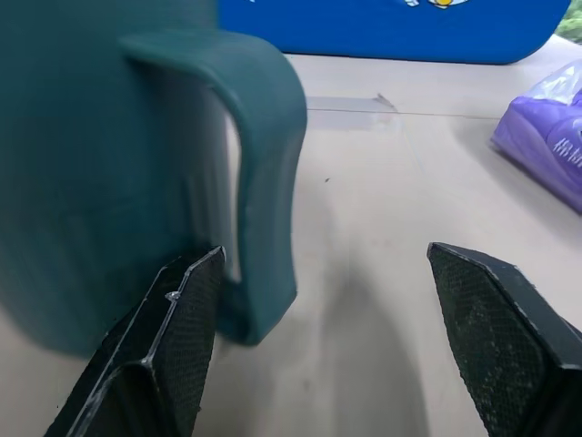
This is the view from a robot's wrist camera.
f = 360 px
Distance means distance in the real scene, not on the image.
The vector from the point at x=576, y=90 to the point at x=312, y=340 has a length of 20.4 centimeters.
Between the point at x=182, y=320 and the point at x=576, y=90, the greater distance from the camera belongs to the point at x=576, y=90.
The point at x=81, y=270 sits 7.9 centimeters from the camera.
Relative to the camera, the point at x=166, y=189 sits at a depth of 7.9 centimeters.
The point at x=166, y=189 and the point at x=267, y=315 are 4.3 centimeters apart.
The nearer to the camera, of the point at x=312, y=340 and the point at x=92, y=287, is the point at x=92, y=287.
The depth of the point at x=267, y=315 is 9.7 centimeters.
